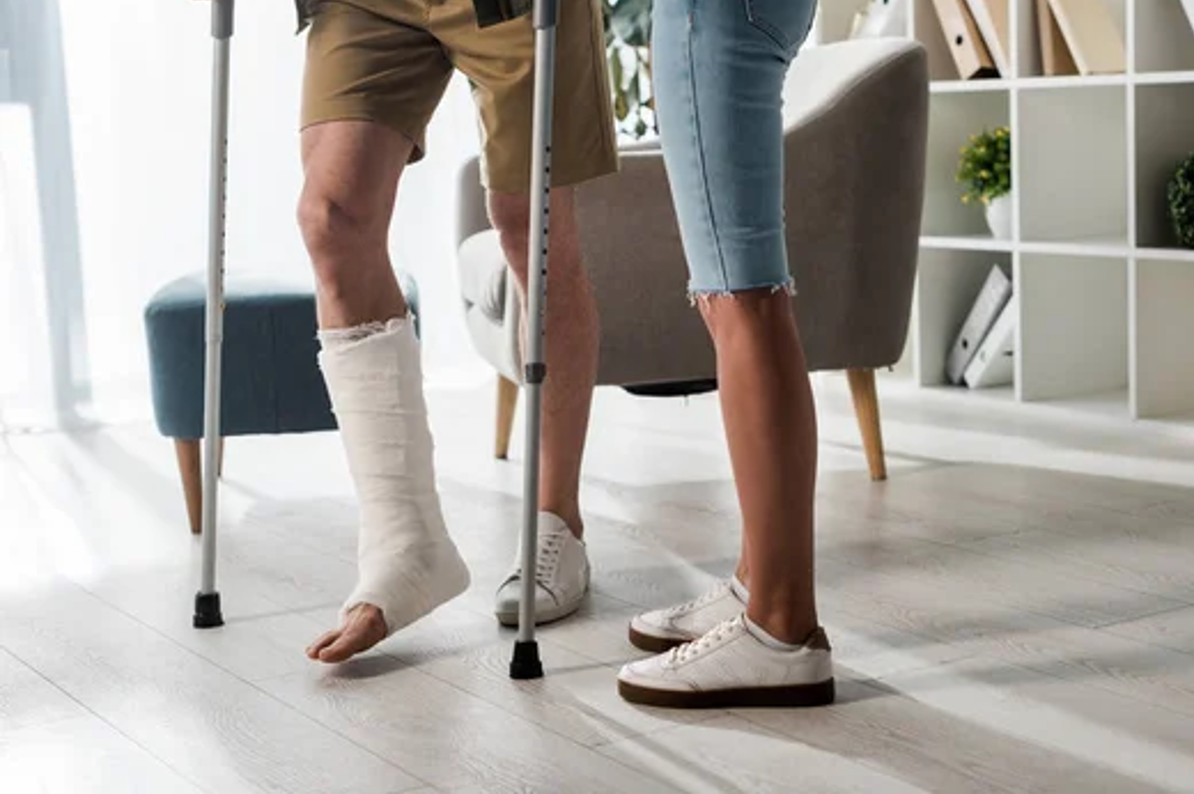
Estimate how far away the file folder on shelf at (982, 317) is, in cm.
392.4
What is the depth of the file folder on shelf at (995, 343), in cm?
389.6
